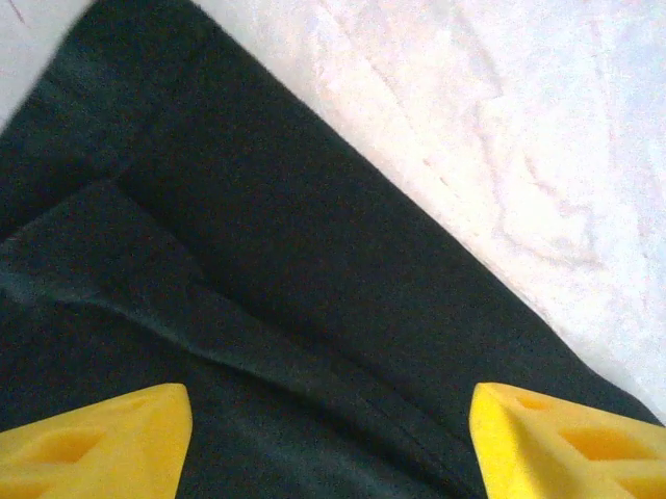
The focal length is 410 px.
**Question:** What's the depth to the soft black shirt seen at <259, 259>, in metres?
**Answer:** That's 0.136 m.

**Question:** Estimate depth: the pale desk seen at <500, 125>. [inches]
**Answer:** About 6.1 in from the camera.

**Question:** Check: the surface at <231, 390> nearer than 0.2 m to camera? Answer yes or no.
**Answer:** Yes.

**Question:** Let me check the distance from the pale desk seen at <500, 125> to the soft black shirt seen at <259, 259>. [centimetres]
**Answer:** Roughly 10.3 cm.

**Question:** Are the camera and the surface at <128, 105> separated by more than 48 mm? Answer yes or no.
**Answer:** Yes.

